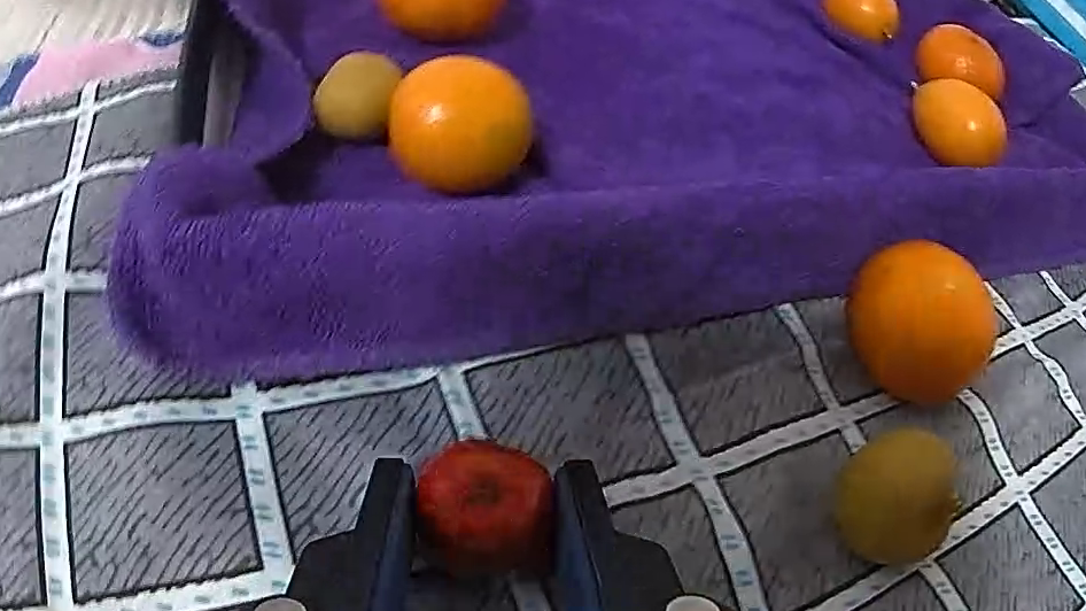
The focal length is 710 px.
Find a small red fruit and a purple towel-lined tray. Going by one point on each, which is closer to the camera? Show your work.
Small red fruit: pixel (485, 516), depth ≈ 10.7 cm
Purple towel-lined tray: pixel (609, 252), depth ≈ 13.3 cm
Compare the depths: 10.7 < 13.3
Answer: small red fruit
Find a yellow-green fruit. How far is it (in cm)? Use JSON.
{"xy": [896, 495], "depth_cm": 11.1}
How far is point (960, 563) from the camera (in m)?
0.120
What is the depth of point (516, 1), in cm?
24.5
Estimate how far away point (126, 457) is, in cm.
12.2
